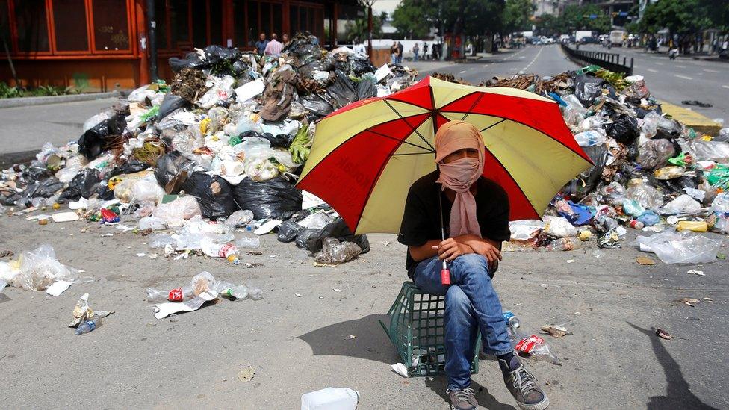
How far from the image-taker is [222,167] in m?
6.66

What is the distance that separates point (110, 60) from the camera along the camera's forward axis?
1766 cm

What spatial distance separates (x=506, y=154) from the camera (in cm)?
316

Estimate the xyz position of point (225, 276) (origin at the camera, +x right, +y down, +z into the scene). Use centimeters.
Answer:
(-111, 57, 488)

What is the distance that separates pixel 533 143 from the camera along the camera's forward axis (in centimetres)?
313

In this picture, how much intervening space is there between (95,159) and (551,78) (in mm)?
6543

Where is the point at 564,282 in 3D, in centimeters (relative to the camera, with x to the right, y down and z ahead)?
(156, 61, 476)

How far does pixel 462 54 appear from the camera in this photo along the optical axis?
53.6 meters

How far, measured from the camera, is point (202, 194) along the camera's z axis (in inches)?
253

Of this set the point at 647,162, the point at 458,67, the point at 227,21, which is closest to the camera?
the point at 647,162

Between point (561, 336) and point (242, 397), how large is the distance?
196 cm

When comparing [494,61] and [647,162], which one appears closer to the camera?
[647,162]

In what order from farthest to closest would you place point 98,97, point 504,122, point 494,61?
point 494,61, point 98,97, point 504,122

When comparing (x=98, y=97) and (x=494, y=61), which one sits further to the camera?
(x=494, y=61)

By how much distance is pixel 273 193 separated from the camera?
20.8 feet

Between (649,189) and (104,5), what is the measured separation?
628 inches

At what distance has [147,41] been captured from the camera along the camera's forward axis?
17547 millimetres

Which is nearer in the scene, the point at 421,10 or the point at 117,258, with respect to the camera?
the point at 117,258

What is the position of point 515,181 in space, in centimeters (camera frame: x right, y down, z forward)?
(80, -12, 321)

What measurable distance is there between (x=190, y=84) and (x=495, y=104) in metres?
6.60

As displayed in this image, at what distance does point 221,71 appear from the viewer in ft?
30.9

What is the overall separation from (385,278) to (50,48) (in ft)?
52.4

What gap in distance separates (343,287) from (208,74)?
18.8ft
